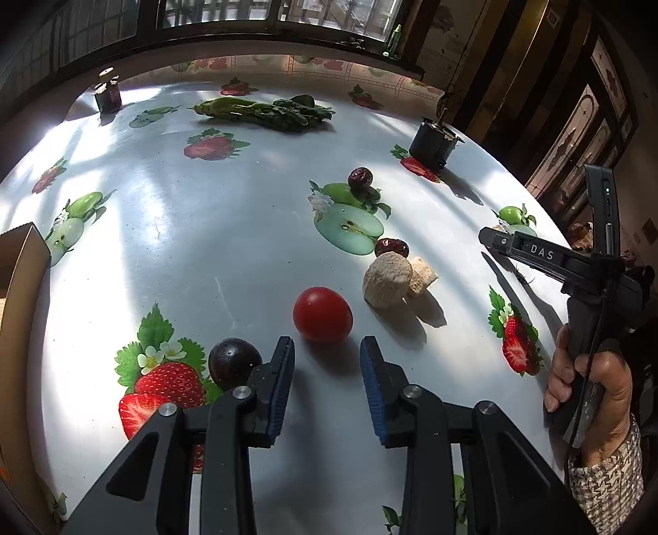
> Of the two, the round red tomato at (322, 314) and the glossy fruit-printed tablecloth at (197, 246), which is closest to the camera? Use a full sentence.
Of the two, the round red tomato at (322, 314) and the glossy fruit-printed tablecloth at (197, 246), the one nearest the camera is the round red tomato.
> Of the two, the dark round plum at (233, 362) and the spot at pixel (362, 256), which is closest to the camera? Use a full sentence.
Of the two, the dark round plum at (233, 362) and the spot at pixel (362, 256), the one nearest the camera is the dark round plum at (233, 362).
> Of the two, the spot at pixel (283, 487) and the spot at pixel (348, 88), which is closest to the camera? Use a full sentence.
Of the two, the spot at pixel (283, 487) and the spot at pixel (348, 88), the one nearest the camera is the spot at pixel (283, 487).
> Of the two, the spot at pixel (203, 211) and the spot at pixel (521, 301), which is closest to the camera? Use a full sentence.
Of the two, the spot at pixel (203, 211) and the spot at pixel (521, 301), the one nearest the camera is the spot at pixel (203, 211).
> Of the two, the spot at pixel (515, 278) and the spot at pixel (231, 398), which is closest to the camera? Use a full sentence.
Of the two, the spot at pixel (515, 278) and the spot at pixel (231, 398), the one nearest the camera is the spot at pixel (231, 398).
> Distance of the glossy fruit-printed tablecloth at (197, 246) relative to the dark round plum at (233, 362)? Use a full sentence.
The segment joining the dark round plum at (233, 362) and the glossy fruit-printed tablecloth at (197, 246) has a length of 9.1 centimetres.
> What's the 3D distance the spot at pixel (203, 211) to the round red tomato at (322, 314)? Use a full sentence.
The real-world distance between the spot at pixel (203, 211) and the round red tomato at (322, 314) is approximately 12.8 centimetres.
